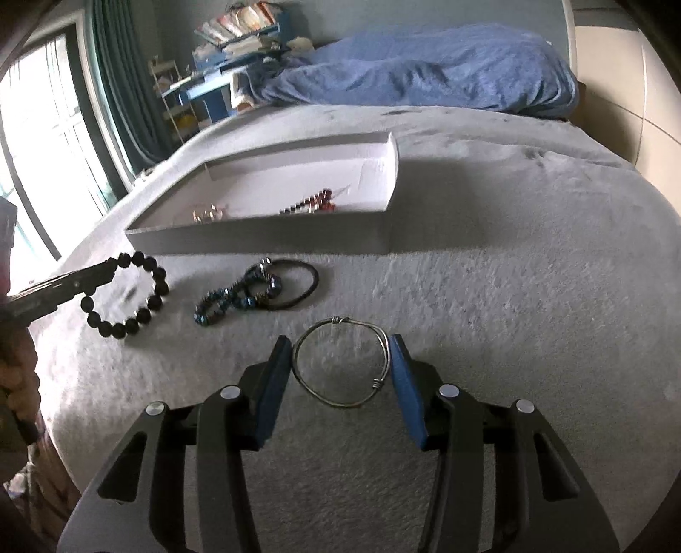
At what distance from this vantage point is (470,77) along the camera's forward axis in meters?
0.609

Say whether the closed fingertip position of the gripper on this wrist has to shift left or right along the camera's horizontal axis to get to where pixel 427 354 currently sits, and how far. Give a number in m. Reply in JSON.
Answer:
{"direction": "right", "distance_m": 0.045}

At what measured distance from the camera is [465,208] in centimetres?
21.0

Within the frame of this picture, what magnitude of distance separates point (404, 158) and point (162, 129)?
2.221 m

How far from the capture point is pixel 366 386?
117mm

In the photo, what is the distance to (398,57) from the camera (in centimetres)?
72.1

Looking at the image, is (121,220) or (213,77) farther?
(213,77)

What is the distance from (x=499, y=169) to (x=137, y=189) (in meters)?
0.728

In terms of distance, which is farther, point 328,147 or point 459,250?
point 328,147

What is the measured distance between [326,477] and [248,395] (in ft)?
0.174

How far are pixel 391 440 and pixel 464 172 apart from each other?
0.289 meters

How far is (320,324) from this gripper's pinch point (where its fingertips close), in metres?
0.025

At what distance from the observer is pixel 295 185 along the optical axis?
0.288m

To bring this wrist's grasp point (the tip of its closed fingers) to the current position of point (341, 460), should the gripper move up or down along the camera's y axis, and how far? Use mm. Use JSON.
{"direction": "down", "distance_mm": 41}

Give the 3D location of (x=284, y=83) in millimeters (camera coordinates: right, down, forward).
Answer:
(-216, -803, 840)

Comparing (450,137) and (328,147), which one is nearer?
(328,147)

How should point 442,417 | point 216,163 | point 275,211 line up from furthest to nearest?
point 216,163 → point 275,211 → point 442,417

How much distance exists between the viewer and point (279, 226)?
0.595ft

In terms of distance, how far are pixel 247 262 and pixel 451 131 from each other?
432 mm

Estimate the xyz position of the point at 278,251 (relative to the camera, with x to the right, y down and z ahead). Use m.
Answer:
(-0.046, -0.022, 0.201)

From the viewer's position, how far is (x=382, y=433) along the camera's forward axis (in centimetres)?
9.8

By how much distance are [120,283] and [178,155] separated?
1.850ft

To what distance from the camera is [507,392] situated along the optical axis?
0.323 feet

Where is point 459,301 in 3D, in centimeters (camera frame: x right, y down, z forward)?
(7.2, 1.3, 14.3)

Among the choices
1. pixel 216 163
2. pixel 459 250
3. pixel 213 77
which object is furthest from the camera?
pixel 213 77

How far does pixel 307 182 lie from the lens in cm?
28.7

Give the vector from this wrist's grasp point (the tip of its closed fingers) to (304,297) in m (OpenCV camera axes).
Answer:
(-0.022, -0.025, 0.036)
